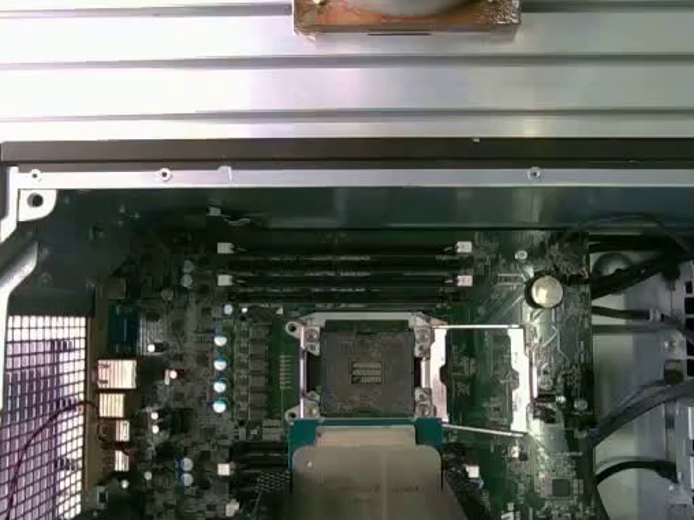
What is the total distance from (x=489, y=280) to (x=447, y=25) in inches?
7.05

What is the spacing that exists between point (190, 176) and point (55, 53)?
0.866 feet

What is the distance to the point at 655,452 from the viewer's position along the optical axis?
0.349m

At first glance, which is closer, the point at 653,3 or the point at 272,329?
the point at 272,329

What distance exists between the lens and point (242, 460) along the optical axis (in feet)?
1.079

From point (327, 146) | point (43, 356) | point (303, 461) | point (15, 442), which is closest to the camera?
point (303, 461)

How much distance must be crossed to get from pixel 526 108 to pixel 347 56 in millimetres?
130

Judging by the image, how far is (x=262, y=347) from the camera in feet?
1.103

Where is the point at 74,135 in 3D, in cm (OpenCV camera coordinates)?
(-19.2, -8.7, 37.9)

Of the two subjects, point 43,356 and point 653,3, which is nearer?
point 43,356

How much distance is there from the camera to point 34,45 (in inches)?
15.21

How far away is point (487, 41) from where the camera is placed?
0.388 m

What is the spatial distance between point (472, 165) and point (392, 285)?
15.3 cm

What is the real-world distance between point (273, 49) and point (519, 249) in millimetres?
218

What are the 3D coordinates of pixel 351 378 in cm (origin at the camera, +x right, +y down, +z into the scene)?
(0.3, 7.5, 33.8)

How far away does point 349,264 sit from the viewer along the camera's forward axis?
1.137ft

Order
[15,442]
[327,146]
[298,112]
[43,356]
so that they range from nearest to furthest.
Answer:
[327,146]
[15,442]
[43,356]
[298,112]

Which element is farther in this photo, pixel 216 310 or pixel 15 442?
pixel 216 310

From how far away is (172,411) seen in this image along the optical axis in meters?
0.332

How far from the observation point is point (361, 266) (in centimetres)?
34.7

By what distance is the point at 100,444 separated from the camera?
31.6cm

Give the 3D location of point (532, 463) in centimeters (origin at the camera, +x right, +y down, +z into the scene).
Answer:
(11.6, 12.7, 33.5)

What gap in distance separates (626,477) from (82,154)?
14.32 inches
